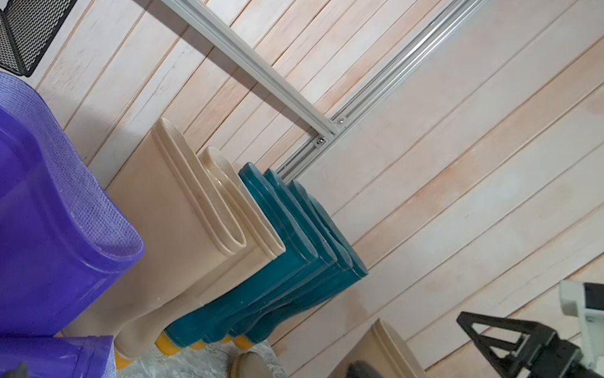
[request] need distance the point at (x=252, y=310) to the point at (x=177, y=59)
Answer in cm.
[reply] approximately 37.3 centimeters
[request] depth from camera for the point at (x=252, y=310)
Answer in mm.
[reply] approximately 620 millimeters
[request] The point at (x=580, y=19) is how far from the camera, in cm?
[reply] approximately 84.0 centimeters
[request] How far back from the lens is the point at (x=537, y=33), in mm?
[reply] approximately 858 millimeters
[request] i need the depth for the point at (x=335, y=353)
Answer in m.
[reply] approximately 0.901 meters
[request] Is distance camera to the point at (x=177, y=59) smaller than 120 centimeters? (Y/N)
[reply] Y
